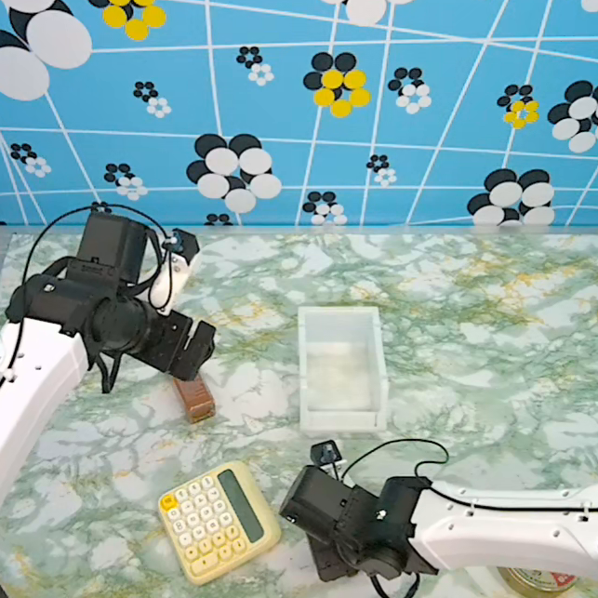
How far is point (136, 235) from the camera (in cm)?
65.4
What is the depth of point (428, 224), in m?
1.263
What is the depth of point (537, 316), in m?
1.102
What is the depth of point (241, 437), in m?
0.972
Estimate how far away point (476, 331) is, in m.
1.089
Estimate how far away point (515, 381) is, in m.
1.027
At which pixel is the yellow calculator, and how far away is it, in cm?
(216, 522), 86.9 cm
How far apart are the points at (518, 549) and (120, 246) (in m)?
0.424
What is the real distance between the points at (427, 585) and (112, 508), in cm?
41.6
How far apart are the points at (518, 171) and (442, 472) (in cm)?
54.4
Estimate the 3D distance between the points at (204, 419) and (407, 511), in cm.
42.9
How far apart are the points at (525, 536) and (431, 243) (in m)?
0.746
